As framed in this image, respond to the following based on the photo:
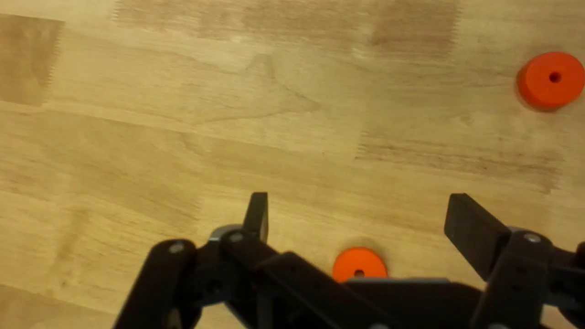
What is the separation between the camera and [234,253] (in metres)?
0.11

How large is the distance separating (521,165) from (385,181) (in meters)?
0.09

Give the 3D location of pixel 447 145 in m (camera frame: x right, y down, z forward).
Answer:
(0.108, -0.014, 0.237)

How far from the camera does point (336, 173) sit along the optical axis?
247 mm

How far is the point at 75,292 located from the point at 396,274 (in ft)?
0.84

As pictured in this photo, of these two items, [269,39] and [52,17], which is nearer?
[269,39]

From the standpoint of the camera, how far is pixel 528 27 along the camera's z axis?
0.23m

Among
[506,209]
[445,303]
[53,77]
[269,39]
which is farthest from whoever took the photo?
[53,77]

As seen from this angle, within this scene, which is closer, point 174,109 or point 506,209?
point 506,209

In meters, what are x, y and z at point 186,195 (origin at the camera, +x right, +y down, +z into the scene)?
(-0.085, 0.023, 0.264)

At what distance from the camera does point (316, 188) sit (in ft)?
0.82

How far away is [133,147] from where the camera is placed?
27.3cm

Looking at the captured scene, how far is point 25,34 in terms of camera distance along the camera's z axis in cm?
29.5

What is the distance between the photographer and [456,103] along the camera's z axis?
23.7 centimetres

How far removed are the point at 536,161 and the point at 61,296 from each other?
0.38 meters

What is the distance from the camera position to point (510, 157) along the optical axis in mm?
230

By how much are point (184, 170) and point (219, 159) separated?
2.9 cm

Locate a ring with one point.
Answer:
(356, 263)
